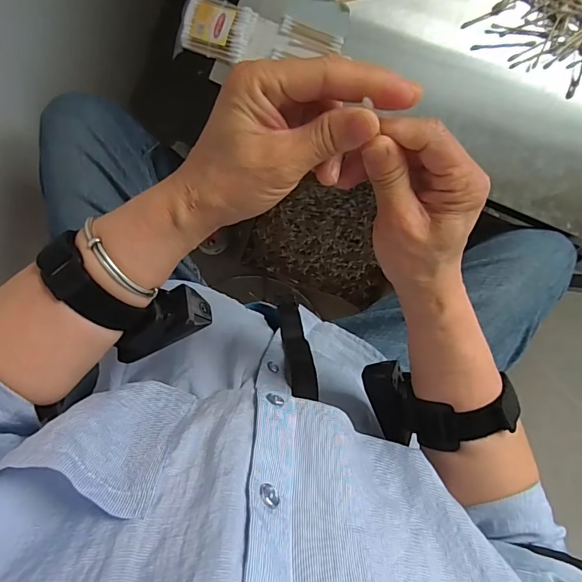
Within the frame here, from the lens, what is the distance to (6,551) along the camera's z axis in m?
0.173

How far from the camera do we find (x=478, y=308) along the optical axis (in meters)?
0.494

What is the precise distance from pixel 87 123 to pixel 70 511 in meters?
0.434

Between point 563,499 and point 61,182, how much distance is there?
4.174 feet

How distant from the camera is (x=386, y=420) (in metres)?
0.363

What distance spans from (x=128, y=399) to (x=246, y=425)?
3.25 inches

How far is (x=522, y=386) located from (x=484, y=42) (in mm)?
860

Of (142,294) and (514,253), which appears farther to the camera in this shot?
(514,253)

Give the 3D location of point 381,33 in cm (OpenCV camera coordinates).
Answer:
(10.2, -29.3, 49.6)

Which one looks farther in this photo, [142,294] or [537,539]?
[537,539]

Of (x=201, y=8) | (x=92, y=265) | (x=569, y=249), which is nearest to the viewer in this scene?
(x=92, y=265)

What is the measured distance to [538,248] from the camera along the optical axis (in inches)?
20.32

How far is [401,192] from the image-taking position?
254 millimetres

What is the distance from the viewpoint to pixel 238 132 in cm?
22.0

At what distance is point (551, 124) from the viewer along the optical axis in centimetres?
51.4

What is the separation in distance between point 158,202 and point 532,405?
1.135 meters

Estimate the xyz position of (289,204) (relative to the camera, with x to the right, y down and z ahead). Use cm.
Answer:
(-0.6, -18.4, 92.2)

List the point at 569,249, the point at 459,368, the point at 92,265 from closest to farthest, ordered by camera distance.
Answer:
the point at 92,265, the point at 459,368, the point at 569,249

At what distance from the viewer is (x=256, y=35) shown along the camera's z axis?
48.6 cm

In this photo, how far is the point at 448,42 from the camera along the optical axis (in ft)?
1.634

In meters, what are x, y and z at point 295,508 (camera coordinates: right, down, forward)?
(0.002, 0.105, 0.212)

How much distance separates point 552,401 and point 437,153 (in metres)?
1.059

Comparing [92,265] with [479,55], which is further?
[479,55]
